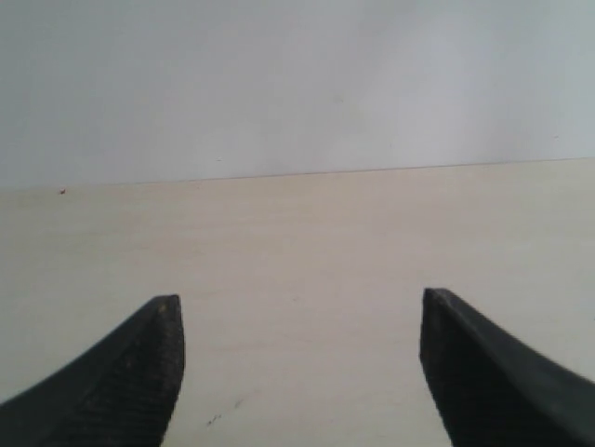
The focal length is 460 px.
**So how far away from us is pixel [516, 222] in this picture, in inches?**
The camera is 24.0 inches from pixel [516, 222].

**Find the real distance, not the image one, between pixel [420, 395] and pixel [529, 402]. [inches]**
Somewhere around 16.2 inches.

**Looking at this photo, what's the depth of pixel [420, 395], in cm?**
The depth is 44.1 centimetres.

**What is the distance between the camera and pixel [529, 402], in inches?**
About 2.7 inches.

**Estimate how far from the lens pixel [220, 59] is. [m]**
0.582 metres.

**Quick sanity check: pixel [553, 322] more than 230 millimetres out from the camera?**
yes

